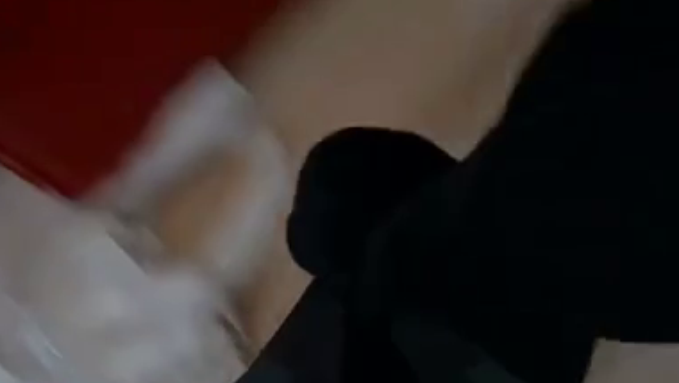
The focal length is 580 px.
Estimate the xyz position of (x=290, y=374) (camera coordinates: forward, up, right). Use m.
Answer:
(0.068, -0.022, -0.006)

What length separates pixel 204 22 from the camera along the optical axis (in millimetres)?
407

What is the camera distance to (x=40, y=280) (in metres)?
0.399

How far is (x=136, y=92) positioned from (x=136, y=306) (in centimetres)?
14.6

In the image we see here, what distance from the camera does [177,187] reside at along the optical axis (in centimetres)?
45.0

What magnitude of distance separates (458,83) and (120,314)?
12.48 inches

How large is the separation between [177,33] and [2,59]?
12.1cm

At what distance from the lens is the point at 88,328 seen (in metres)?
0.384

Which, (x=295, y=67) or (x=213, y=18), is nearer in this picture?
(x=213, y=18)

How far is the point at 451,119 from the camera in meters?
0.471

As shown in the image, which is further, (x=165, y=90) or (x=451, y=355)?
(x=165, y=90)

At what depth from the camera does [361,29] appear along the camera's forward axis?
0.517 meters

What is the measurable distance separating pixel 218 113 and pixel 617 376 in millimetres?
332

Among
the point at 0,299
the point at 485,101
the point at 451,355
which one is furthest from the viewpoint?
the point at 485,101

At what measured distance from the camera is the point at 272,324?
1.368ft

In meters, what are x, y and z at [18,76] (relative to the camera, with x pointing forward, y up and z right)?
(0.308, 0.063, -0.175)

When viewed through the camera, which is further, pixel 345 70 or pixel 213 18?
pixel 345 70

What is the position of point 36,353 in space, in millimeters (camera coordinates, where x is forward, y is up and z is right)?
(380, -111, -207)

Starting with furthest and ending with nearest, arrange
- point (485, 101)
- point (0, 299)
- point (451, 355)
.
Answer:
1. point (485, 101)
2. point (0, 299)
3. point (451, 355)

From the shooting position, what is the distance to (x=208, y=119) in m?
0.438

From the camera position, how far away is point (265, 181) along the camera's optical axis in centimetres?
44.7

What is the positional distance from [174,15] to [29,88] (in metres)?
0.106

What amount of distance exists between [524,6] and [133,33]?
0.330 m
